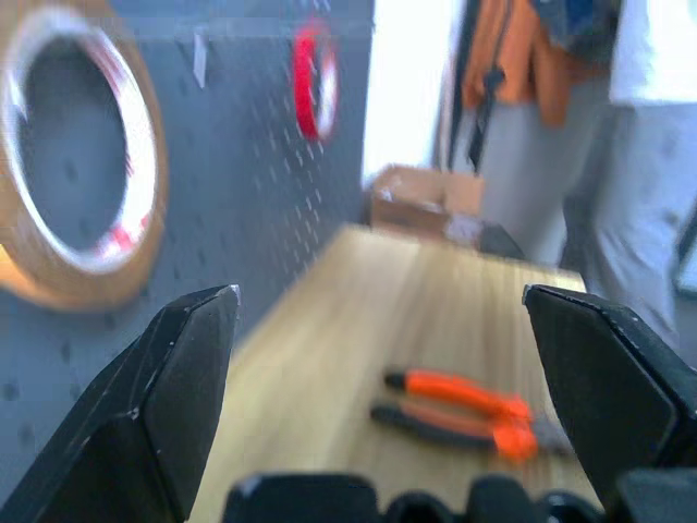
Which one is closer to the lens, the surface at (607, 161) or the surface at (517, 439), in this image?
The surface at (517, 439)
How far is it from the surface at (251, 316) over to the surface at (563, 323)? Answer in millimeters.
Roughly 275 mm
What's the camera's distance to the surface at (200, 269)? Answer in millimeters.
Roughly 258 mm
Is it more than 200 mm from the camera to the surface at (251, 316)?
Yes
